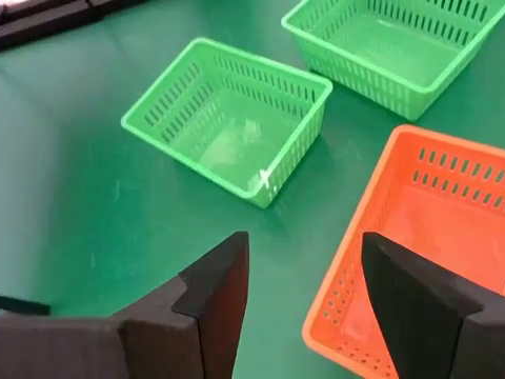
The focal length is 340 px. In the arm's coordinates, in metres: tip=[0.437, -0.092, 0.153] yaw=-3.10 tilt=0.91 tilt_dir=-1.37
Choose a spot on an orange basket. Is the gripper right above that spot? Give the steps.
Orange basket: at (486, 206)
Going straight down, the gripper lands at: (333, 322)
Offset right in the image ≈ 0.115 m
Offset up in the image ≈ 0.076 m
Image right, in the arm's axes = (cos(yaw), sin(yaw)) = (cos(-3.10), sin(-3.10)) = (-0.999, -0.042)
Image up, in the arm's axes = (-sin(yaw), cos(yaw)) = (0.042, -0.999)
Move = offset right · image right + offset up · image up = 0.115 · (-0.999, -0.042) + 0.076 · (0.042, -0.999) = (-0.112, -0.081) m
Goal = tip + move = (0.437, -0.092) + (-0.112, -0.081) = (0.325, -0.173) m
Distance to move = √((-0.112)² + (-0.081)²) = 0.138 m
Lined up (within 0.02 m)? 0.138 ≥ 0.02, so no
